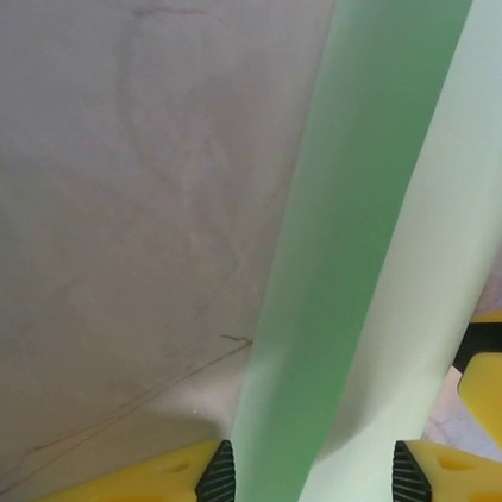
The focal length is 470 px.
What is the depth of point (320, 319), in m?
0.082
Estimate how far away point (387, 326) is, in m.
0.092
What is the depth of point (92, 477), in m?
0.073
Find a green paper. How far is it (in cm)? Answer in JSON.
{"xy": [388, 54], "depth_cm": 6.9}
